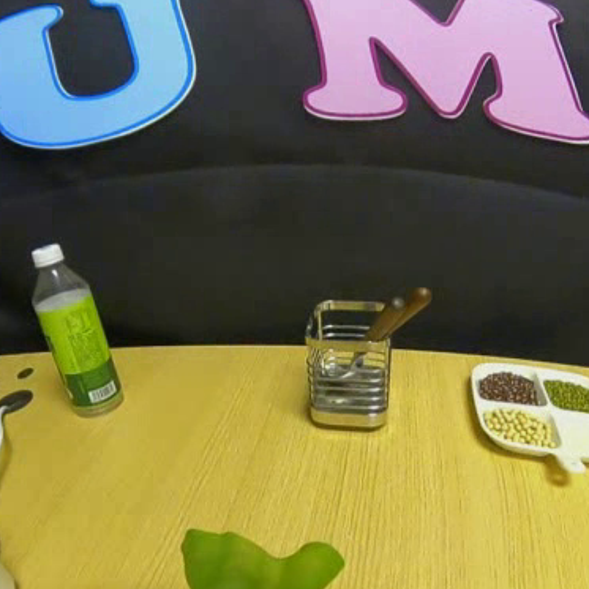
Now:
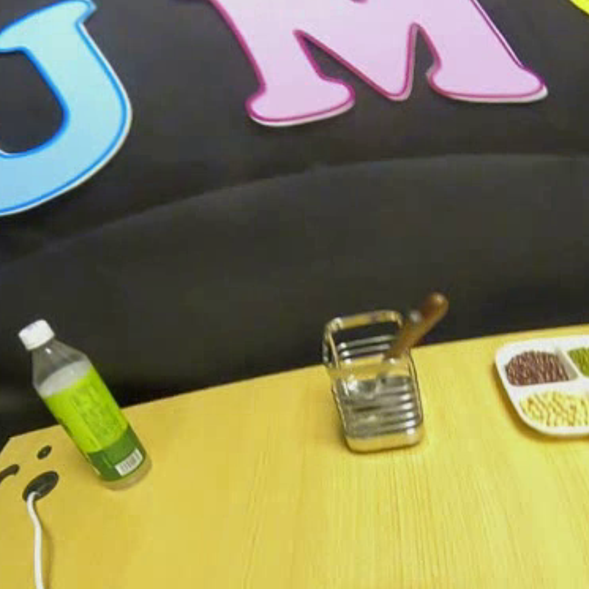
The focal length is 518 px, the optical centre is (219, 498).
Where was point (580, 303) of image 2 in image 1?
[572, 345]
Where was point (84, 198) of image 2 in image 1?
[128, 147]
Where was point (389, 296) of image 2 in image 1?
[386, 290]
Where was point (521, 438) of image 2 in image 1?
[477, 445]
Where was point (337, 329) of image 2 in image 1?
[327, 309]
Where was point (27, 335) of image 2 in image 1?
[39, 254]
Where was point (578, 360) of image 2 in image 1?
[552, 390]
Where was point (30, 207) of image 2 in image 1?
[76, 146]
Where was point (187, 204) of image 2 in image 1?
[225, 171]
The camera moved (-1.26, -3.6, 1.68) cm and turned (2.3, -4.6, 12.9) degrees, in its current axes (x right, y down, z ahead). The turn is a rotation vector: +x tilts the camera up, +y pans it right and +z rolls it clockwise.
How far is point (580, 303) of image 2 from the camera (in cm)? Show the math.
Same point in image 1: (572, 345)
Lens distortion: too large to triangulate
Depth by eye ≈ 50.9 cm
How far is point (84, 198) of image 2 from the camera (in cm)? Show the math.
Same point in image 1: (128, 147)
Lens distortion: too large to triangulate
Depth by eye ≈ 50.8 cm
